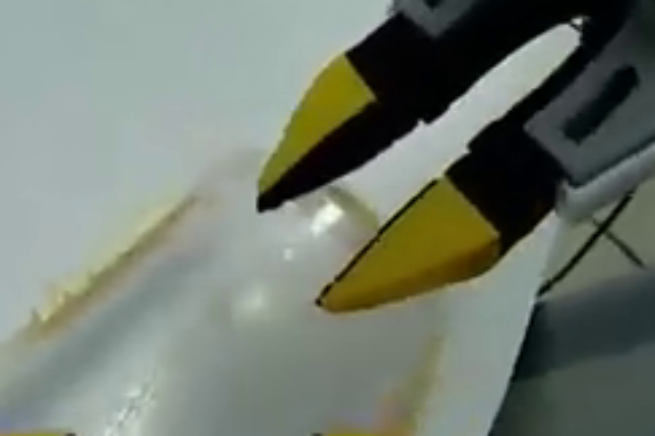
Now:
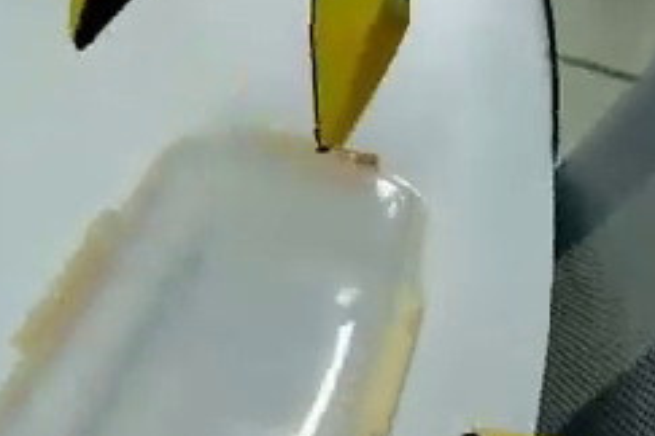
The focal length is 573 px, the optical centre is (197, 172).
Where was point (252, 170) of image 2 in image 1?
hidden
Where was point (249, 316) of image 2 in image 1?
[231, 338]
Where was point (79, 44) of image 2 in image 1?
moved
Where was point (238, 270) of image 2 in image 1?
[234, 288]
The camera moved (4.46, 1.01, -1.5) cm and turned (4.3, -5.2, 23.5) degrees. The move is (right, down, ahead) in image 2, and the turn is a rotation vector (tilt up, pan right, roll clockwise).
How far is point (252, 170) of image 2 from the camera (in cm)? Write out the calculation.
Match in image 1: hidden, so can't triangulate
Depth ~ 31.5 cm
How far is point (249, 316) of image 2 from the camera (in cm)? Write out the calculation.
Match in image 1: (231, 338)
Lens distortion: small
Without the rotation = (231, 338) rotated by (-4.3, 5.2, -23.5) degrees = (359, 348)
Disparity in x = 359 - 249 = 110 px
Pixels from centre = 359 - 197 = 162 px
Depth = (focal length * move right - pixels from centre * move ahead) / disparity = (573 * 4.46 - 162 * (-1.5)) / 110 = (2555.58 - (-243)) / 110 = 2798.58 / 110 = 25.4 cm
